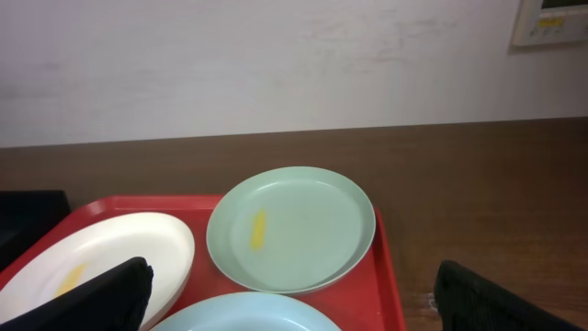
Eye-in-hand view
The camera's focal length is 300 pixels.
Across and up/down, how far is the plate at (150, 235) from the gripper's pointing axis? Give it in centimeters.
17.3 centimeters left, then 15.7 centimeters down

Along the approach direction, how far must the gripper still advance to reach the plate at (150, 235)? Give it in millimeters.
about 219 millimeters

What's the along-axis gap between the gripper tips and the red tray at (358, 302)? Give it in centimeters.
about 12.1 centimeters

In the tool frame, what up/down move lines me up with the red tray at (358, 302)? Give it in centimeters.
15.3 centimeters down

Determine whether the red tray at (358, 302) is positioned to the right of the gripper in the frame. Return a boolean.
true

